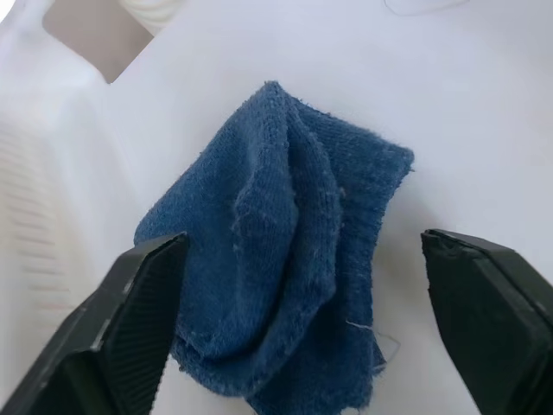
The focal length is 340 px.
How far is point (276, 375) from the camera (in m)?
0.098
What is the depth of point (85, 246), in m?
0.199
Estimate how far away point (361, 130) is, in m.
0.117
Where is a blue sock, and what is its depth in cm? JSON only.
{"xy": [276, 251], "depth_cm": 9.4}
